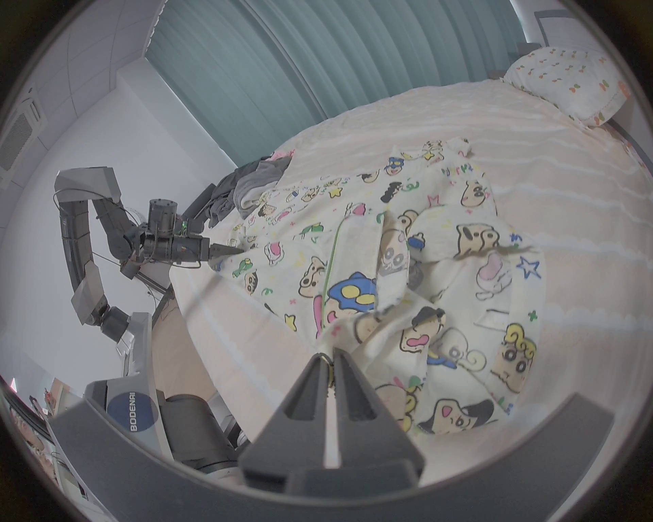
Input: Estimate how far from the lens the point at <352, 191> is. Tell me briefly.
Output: 28.0 cm, roughly.
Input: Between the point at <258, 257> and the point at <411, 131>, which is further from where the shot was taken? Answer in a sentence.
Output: It would be the point at <411, 131>.
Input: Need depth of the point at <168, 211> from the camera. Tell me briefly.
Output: Estimated at 25.9 cm.
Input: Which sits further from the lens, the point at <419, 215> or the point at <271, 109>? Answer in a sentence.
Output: The point at <271, 109> is the more distant one.
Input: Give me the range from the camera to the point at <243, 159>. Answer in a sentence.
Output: It's about 208.2 cm away.
